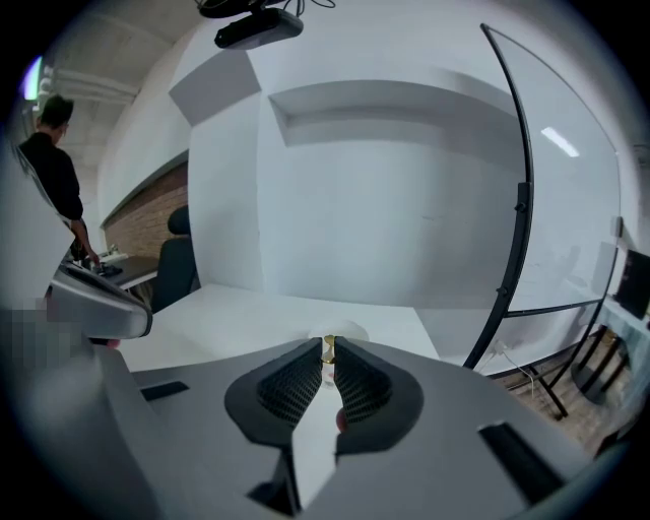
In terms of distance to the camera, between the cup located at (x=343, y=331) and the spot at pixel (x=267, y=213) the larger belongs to the spot at pixel (x=267, y=213).
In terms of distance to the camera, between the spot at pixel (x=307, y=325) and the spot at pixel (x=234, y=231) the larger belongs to the spot at pixel (x=234, y=231).
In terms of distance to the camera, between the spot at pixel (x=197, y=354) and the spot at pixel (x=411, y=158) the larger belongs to the spot at pixel (x=411, y=158).
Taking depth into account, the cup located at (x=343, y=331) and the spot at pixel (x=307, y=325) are 14 cm apart.
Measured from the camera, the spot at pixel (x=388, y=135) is 46 cm away.
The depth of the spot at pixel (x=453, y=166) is 43 cm.
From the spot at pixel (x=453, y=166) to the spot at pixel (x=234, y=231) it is 84 cm.
